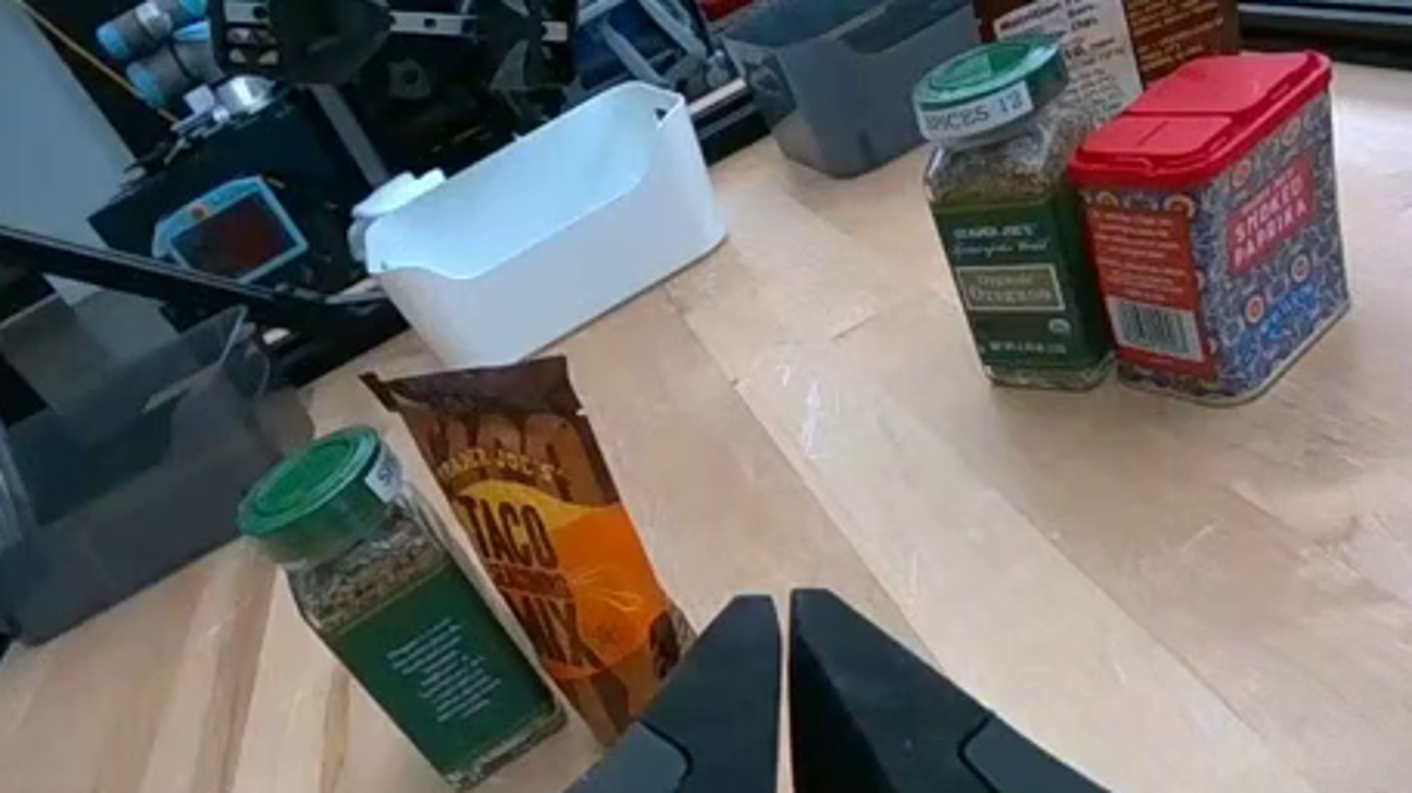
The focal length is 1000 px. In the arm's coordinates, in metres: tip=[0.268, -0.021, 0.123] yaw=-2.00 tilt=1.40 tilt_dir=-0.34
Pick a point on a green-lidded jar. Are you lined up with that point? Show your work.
Green-lidded jar: at (385, 593)
Spot straight below the gripper: below the image
Gap right in the image ≈ -0.127 m
Gap up in the image ≈ 0.128 m
Image right, in the arm's axes = (cos(yaw), sin(yaw)) = (cos(-2.00), sin(-2.00)) = (-0.416, -0.909)
Image up, in the arm's axes = (-sin(yaw), cos(yaw)) = (0.909, -0.416)
Move = gap right × image right + gap up × image up = -0.127 × (-0.416, -0.909) + 0.128 × (0.909, -0.416) = (0.169, 0.062) m
New position = tip + move = (0.268, -0.021) + (0.169, 0.062) = (0.437, 0.041) m
Length of the move = √(0.169² + 0.062²) = 0.180 m
Lined up (within 0.02 m)? 0.180 ≥ 0.02, so no
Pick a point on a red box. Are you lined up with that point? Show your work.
Red box: at (1206, 175)
Spot straight below the gripper: below the image
Gap right in the image ≈ 0.112 m
Gap up in the image ≈ 0.176 m
Image right, in the arm's axes = (cos(yaw), sin(yaw)) = (cos(-2.00), sin(-2.00)) = (-0.416, -0.909)
Image up, in the arm's axes = (-sin(yaw), cos(yaw)) = (0.909, -0.416)
Move = gap right × image right + gap up × image up = 0.112 × (-0.416, -0.909) + 0.176 × (0.909, -0.416) = (0.113, -0.175) m
New position = tip + move = (0.268, -0.021) + (0.113, -0.175) = (0.381, -0.196) m
Length of the move = √(0.113² + (-0.175)²) = 0.208 m
Lined up (within 0.02 m)? 0.208 ≥ 0.02, so no
